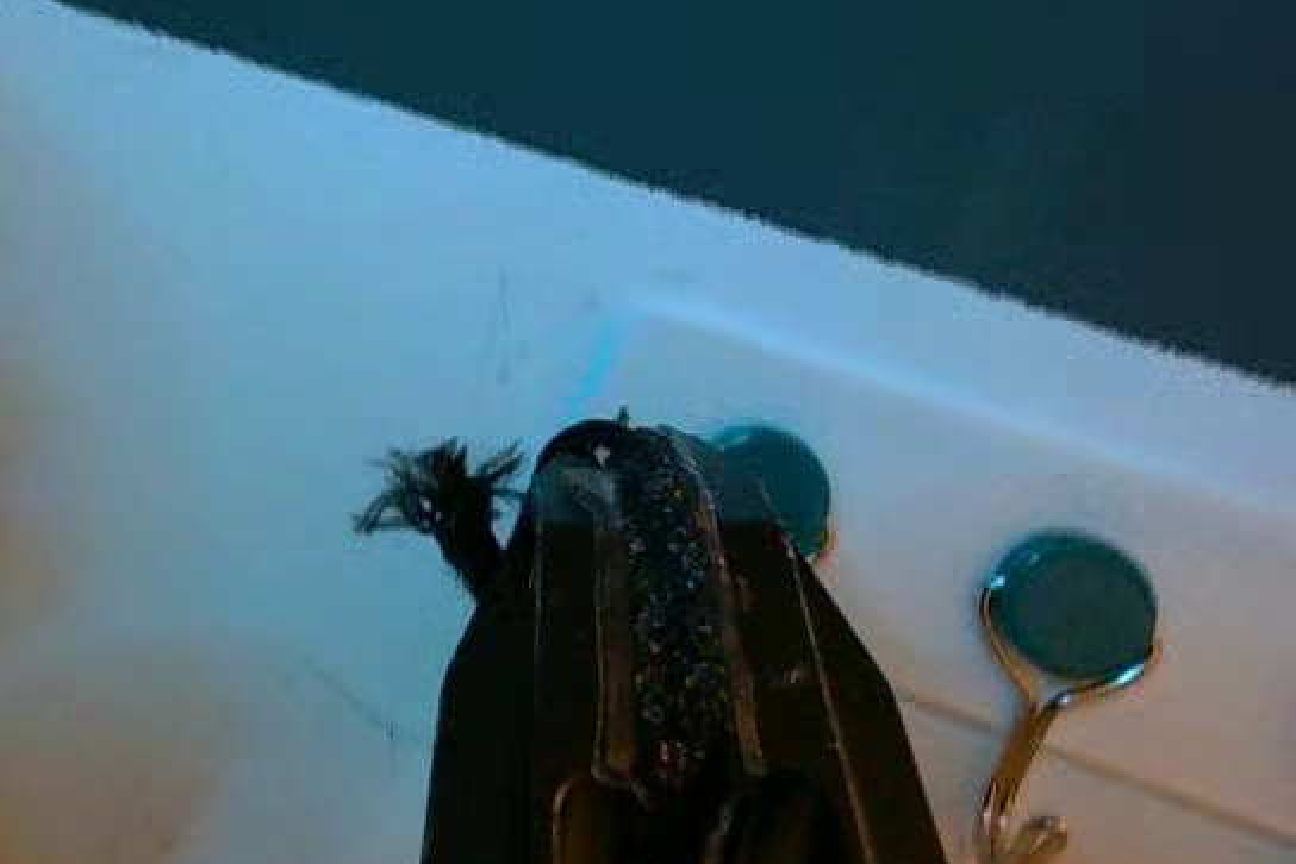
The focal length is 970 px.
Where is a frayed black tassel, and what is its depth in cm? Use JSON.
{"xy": [446, 501], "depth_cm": 14.1}
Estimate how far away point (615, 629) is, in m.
0.073
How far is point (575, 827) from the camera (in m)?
0.063
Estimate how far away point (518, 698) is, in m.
0.070
